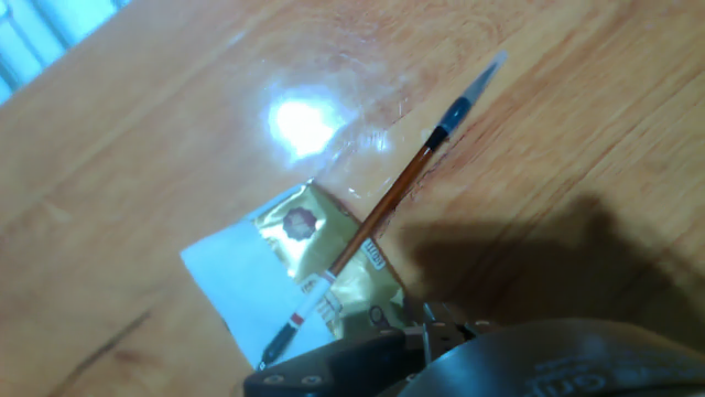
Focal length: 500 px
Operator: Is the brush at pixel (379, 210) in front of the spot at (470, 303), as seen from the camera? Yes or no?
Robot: Yes
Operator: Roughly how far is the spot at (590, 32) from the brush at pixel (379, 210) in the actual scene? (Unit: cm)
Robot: 18.7 cm
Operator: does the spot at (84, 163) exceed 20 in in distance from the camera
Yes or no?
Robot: No
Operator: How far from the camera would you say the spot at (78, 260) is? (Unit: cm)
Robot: 33.7 cm
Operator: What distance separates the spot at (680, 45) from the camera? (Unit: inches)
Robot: 13.1 in
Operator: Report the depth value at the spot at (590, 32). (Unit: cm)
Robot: 33.1 cm
